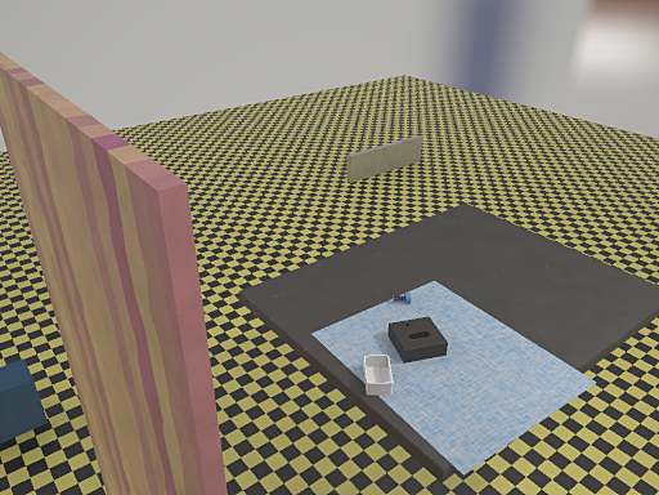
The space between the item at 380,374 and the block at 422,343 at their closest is 32 millimetres.
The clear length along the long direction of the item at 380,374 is 67 millimetres.
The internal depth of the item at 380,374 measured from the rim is 25 millimetres.
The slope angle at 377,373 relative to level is 2 degrees.
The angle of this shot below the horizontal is 29 degrees.
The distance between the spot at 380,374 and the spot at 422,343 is 98 millimetres.
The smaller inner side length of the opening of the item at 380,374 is 41 millimetres.
